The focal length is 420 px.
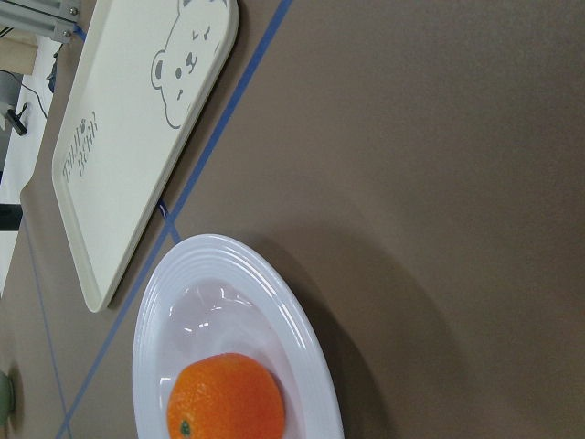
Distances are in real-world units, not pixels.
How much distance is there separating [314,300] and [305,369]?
5.2 centimetres

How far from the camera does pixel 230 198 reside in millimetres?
313

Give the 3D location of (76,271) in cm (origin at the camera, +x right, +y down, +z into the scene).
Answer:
(-26.4, 6.4, 51.3)

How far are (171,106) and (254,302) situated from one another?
21.5 centimetres

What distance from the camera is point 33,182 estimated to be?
72.1 centimetres

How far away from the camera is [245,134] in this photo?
0.988 ft

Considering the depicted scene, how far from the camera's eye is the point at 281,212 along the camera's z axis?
10.77 inches

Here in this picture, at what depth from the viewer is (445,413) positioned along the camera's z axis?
193 millimetres

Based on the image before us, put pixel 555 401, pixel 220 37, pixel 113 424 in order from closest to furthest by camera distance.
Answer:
pixel 555 401 < pixel 220 37 < pixel 113 424

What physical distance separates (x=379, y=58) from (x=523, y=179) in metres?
0.097

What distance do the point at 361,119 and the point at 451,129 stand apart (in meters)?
0.052

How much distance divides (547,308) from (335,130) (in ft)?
0.453

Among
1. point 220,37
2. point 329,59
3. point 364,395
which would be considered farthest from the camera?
point 220,37

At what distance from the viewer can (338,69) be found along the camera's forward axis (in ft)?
0.791

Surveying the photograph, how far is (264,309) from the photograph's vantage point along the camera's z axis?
23.3cm

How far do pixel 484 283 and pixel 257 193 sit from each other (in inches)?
6.30

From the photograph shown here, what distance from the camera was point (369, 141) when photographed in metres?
0.225

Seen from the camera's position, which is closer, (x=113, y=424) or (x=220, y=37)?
(x=220, y=37)

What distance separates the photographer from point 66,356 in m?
0.584

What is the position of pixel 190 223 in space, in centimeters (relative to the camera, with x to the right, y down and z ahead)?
(-8.6, 0.5, 35.4)

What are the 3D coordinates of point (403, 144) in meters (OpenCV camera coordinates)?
(0.055, -0.037, 0.211)

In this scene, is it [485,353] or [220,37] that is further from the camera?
[220,37]
